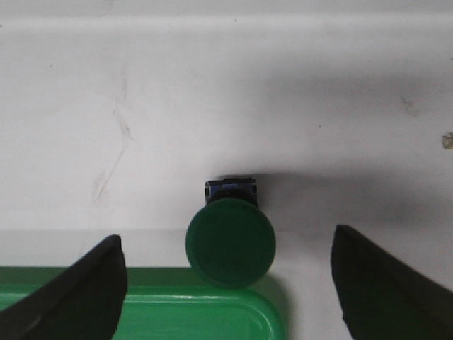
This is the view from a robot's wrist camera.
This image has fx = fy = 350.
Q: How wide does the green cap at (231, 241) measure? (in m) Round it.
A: Approximately 0.04 m.
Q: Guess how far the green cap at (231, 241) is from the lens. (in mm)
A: 148 mm, roughly.
